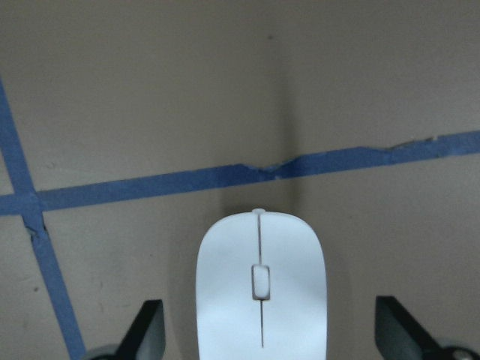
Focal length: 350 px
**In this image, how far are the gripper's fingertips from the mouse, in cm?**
1.9 centimeters

